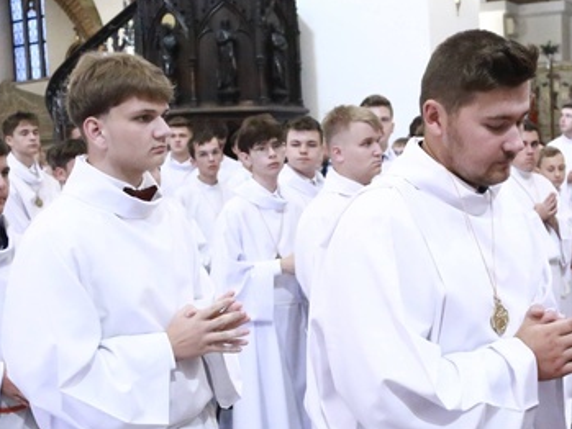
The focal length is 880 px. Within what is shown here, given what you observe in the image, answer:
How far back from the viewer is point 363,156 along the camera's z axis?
3.88m

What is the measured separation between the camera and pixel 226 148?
8559 mm

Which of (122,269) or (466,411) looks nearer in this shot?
(466,411)

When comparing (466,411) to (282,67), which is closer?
(466,411)

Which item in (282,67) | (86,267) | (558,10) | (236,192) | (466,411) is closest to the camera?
(466,411)

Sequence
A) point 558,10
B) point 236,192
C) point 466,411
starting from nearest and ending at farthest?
point 466,411 → point 236,192 → point 558,10

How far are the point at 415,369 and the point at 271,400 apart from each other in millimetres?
2541

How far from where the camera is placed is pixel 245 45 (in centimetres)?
854

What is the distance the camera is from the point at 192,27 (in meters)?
8.50

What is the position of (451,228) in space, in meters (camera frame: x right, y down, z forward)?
(0.37, 0.03, 1.94)

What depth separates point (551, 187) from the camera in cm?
535

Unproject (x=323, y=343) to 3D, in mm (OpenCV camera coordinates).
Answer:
(83, 281, 1907)

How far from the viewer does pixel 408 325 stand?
178 centimetres

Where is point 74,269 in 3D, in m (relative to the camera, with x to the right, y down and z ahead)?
(-0.54, 0.14, 2.31)

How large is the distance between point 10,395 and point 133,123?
3.24ft

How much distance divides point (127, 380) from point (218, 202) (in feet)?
13.2

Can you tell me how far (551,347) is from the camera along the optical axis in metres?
1.75

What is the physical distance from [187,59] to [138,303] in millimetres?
6358

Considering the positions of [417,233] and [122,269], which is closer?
[417,233]

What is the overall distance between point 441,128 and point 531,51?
0.25m

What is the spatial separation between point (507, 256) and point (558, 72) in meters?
13.0

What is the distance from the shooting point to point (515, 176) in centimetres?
492

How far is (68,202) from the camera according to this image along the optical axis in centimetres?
243
